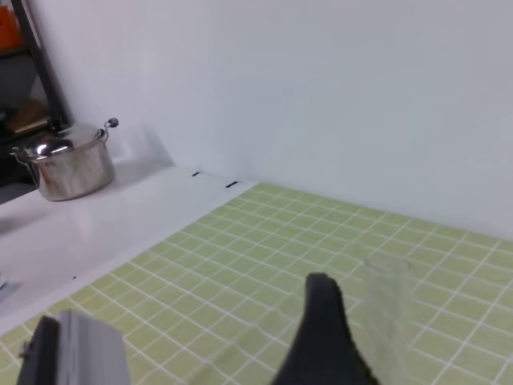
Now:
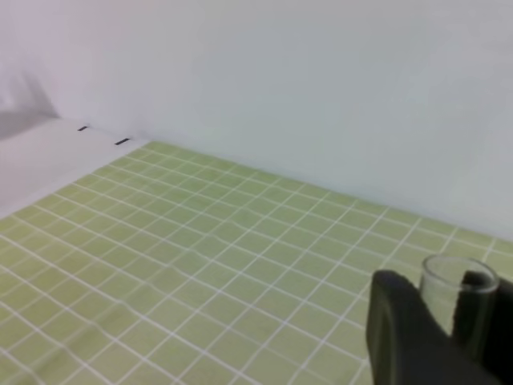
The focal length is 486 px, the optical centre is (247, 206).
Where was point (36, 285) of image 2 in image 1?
[178, 309]
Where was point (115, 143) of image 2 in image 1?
[226, 186]
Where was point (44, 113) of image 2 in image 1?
[162, 162]
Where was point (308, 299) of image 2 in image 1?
[428, 325]
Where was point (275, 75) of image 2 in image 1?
[381, 119]
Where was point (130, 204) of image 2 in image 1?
[248, 239]
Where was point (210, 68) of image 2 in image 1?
[317, 116]
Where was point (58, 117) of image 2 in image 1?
[174, 165]
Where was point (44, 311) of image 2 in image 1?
[188, 332]
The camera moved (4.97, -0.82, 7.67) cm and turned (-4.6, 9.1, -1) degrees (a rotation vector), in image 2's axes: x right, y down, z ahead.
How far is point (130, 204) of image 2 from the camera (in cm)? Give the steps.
In image 1: (248, 239)
Lens distortion: small
Without the rotation = (248, 239) rotated by (4.6, -9.1, 1) degrees = (170, 199)
Shift in x = 170 - 130 = 40 px
Pixels from centre = 170 - 247 = -77 px
Depth = (focal length × move right - pixels from centre × move ahead) / shift = (486 × 4.97 - (-77) × 7.67) / 40 = (2415.42 - (-590.59)) / 40 = 3006.01 / 40 = 75.2 cm
